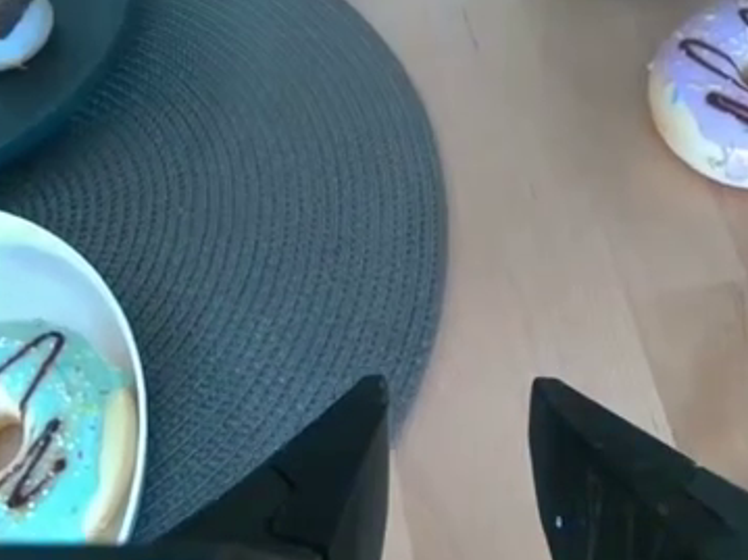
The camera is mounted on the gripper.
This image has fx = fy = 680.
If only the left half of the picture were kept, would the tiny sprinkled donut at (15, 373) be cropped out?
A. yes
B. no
B
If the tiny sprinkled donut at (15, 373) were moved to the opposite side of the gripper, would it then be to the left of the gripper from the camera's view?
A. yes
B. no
B
